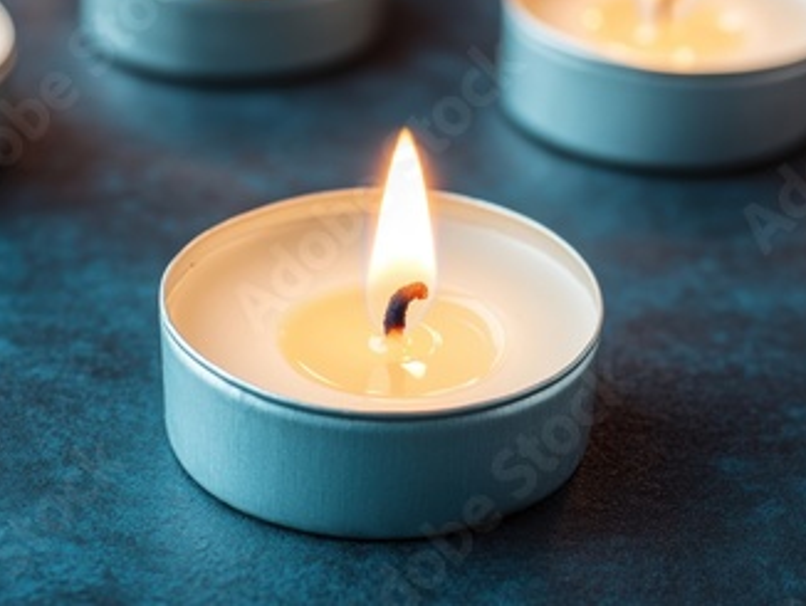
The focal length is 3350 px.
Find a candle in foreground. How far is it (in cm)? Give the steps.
Pixel: (379, 357)
Edge pixels: (166, 372), (597, 342)
Span in pixels = √((597 - 166)² + (372 - 342)²) = 432 px
Actual span ≈ 3.7 cm
Distance from the camera = focal length × actual span / span in pixels = 3350 × 3.7 / 432 = 28.7 cm
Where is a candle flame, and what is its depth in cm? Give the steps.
Pixel: (401, 238)
Edge pixels: (406, 129), (406, 325)
Span in pixels = 325 - 129 = 196 px
Actual span ≈ 1.7 cm
Distance from the camera = focal length × actual span / span in pixels = 3350 × 1.7 / 196 = 29.1 cm
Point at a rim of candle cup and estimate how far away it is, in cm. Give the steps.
Pixel: (369, 204)
Edge pixels: (161, 288), (602, 312)
Span in pixels = √((602 - 161)² + (312 - 288)²) = 442 px
Actual span ≈ 4.0 cm
Distance from the camera = focal length × actual span / span in pixels = 3350 × 4.0 / 442 = 30.3 cm
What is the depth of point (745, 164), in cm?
34.0
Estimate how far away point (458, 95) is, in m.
0.354
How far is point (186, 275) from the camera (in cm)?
29.4
